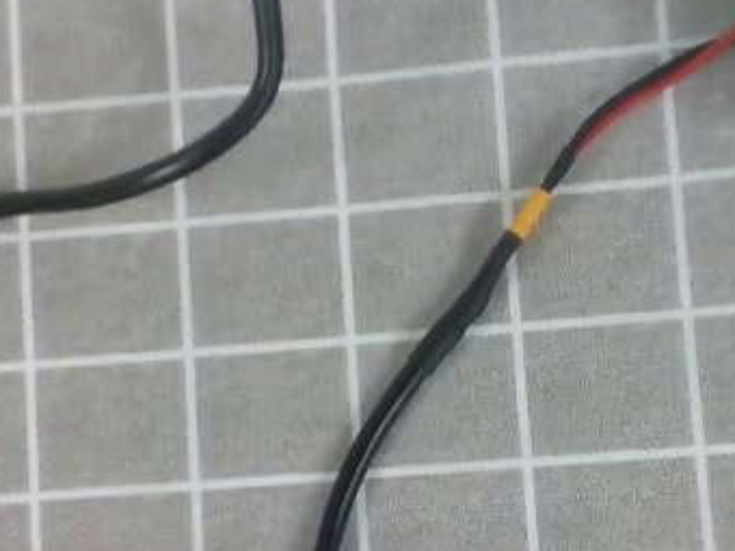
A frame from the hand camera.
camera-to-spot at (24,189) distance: 40 centimeters
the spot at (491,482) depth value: 37 centimeters
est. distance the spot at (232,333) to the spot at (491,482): 9 centimeters
